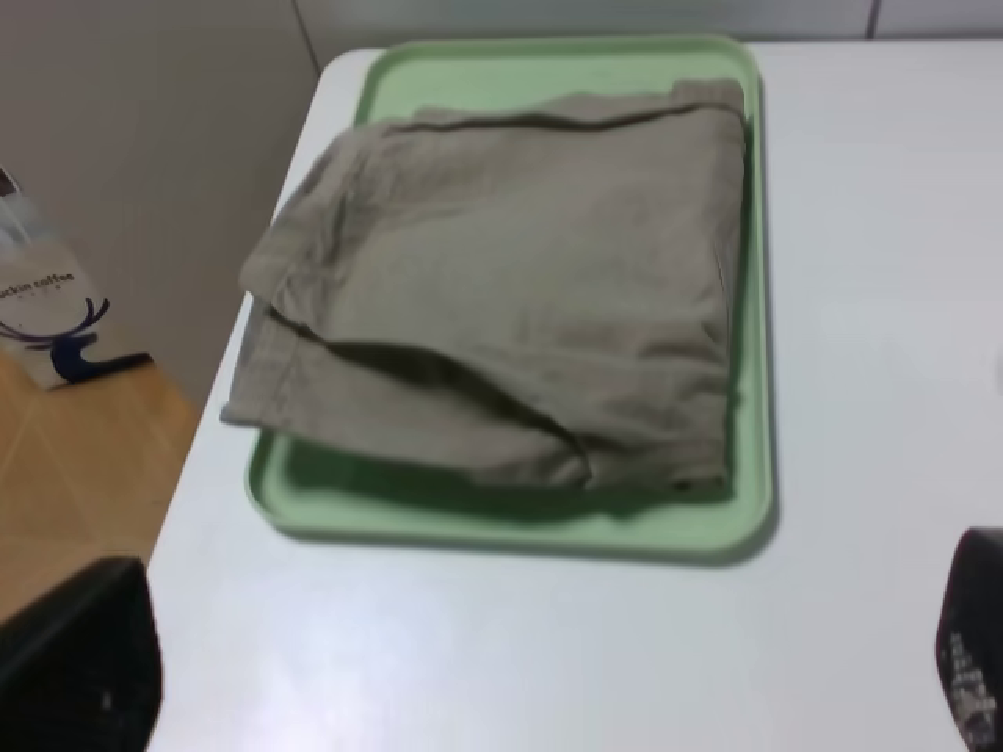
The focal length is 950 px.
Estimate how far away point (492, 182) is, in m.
0.558
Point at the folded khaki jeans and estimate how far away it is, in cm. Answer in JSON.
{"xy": [517, 298], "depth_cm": 48.4}
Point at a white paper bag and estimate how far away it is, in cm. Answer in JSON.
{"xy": [49, 289], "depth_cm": 132.3}
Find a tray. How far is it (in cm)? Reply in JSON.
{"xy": [751, 456], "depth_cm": 46.5}
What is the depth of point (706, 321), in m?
0.477
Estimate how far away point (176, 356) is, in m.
1.221
